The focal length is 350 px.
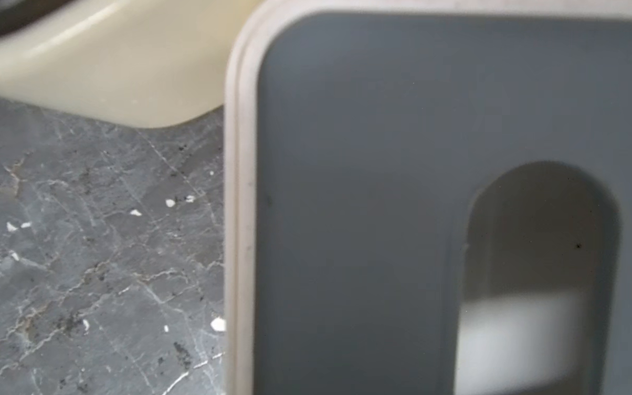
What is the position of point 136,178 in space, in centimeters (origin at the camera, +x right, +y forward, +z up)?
(-6.4, 13.6, 0.6)

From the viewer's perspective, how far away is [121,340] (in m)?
0.141

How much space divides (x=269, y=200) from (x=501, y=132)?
0.047 metres

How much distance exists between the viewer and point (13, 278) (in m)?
0.144

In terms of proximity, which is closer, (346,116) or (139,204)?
(346,116)

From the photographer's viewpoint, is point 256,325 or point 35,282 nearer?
point 256,325

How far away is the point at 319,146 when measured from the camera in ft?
0.228

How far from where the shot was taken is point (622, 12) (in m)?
0.060

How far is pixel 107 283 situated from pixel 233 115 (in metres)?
0.103

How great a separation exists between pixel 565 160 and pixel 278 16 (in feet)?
0.198

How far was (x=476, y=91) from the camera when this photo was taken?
65 mm

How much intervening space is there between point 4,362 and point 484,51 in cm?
19.3

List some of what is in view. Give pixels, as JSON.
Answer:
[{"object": "grey-lidded tissue box", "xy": [354, 223]}]

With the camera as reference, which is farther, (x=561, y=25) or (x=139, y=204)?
(x=139, y=204)

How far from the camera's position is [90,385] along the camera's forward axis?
14.4 cm

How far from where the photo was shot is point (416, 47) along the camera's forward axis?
65mm

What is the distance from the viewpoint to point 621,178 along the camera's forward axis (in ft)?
0.210

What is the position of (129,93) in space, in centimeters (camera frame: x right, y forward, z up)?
(-4.3, 8.8, 2.2)
